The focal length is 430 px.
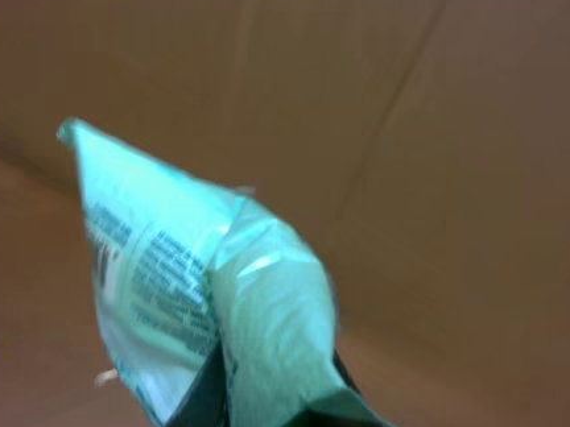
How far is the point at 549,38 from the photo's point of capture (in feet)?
0.942

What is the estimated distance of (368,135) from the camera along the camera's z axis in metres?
0.371

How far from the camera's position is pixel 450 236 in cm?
40.0

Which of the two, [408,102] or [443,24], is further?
[408,102]

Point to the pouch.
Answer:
(185,302)

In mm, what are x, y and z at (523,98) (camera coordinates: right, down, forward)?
(174, -85, 314)

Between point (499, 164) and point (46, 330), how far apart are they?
0.437 metres

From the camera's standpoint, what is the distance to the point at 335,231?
0.444 m

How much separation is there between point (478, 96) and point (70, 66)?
1.340ft

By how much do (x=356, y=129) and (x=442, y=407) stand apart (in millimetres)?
313

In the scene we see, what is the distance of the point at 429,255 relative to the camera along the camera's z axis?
0.420m

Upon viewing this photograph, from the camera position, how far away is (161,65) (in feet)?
1.349

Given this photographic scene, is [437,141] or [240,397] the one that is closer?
[240,397]

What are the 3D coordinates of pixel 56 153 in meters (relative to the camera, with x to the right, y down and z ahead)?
(-0.298, -0.078, 0.544)

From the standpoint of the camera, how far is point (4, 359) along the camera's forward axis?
1.252ft

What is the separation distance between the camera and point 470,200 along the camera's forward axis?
0.373m

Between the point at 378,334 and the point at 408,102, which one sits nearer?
the point at 408,102

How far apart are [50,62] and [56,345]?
303 millimetres
